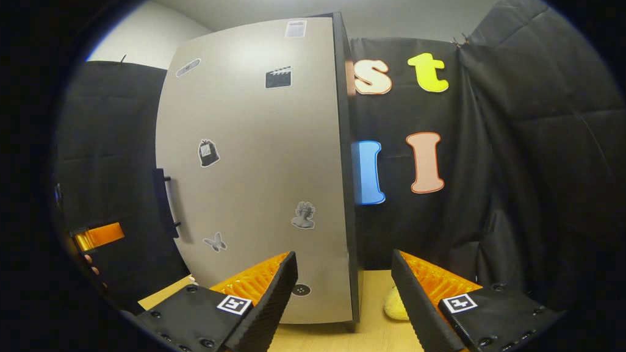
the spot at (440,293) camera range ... 6.9 centimeters
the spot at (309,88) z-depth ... 28.0 centimeters
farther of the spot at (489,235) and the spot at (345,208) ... The spot at (489,235)
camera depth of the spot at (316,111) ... 28.4 centimeters
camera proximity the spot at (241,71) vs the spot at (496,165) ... The spot at (241,71)
